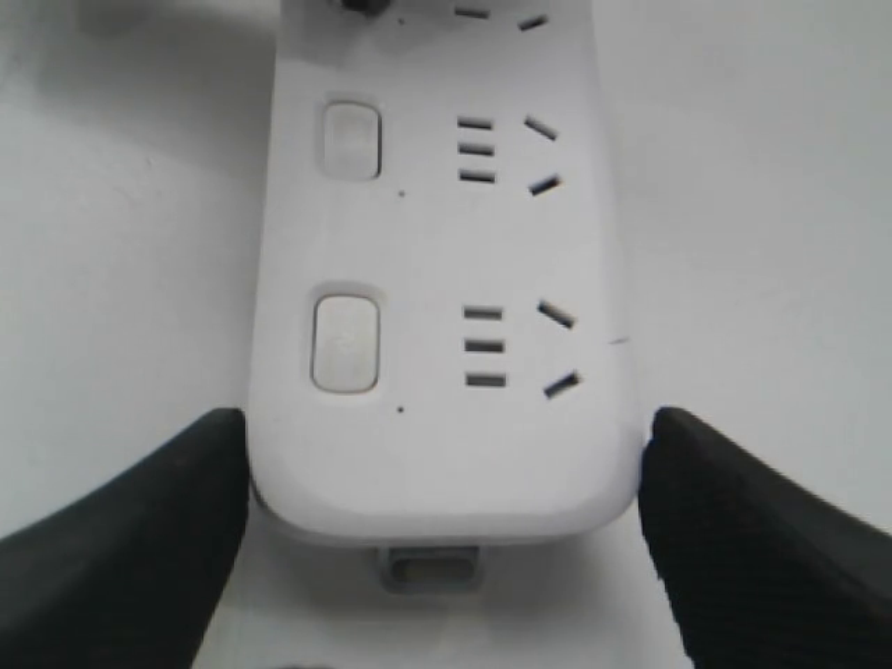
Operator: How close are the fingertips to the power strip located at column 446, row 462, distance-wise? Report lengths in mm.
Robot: Estimated at 18 mm.
